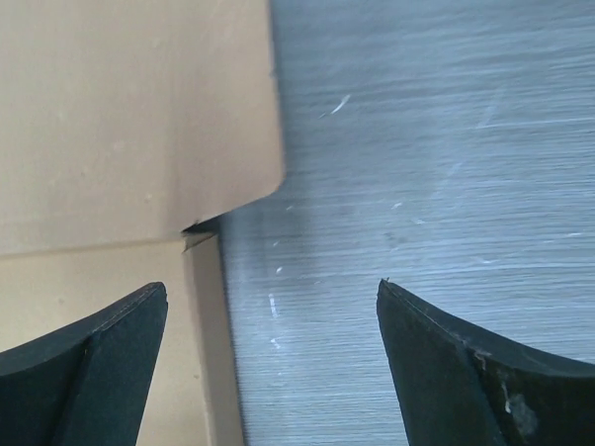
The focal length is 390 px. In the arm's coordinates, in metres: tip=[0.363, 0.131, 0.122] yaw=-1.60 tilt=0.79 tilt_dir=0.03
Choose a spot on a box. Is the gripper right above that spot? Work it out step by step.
Box: at (122, 119)
Going straight down, the gripper lands at: (279, 254)
Gap right in the image ≈ -0.103 m
Gap up in the image ≈ 0.088 m
Image right, in the arm's axes = (cos(yaw), sin(yaw)) = (cos(-1.60), sin(-1.60)) = (-0.029, -1.000)
Image up, in the arm's axes = (-sin(yaw), cos(yaw)) = (1.000, -0.029)
Move = gap right × image right + gap up × image up = -0.103 × (-0.029, -1.000) + 0.088 × (1.000, -0.029) = (0.091, 0.100) m
Target = tip + move = (0.363, 0.131) + (0.091, 0.100) = (0.454, 0.231) m
Distance to move = √(0.091² + 0.100²) = 0.135 m
Lined up (within 0.02 m)? 0.135 ≥ 0.02, so no
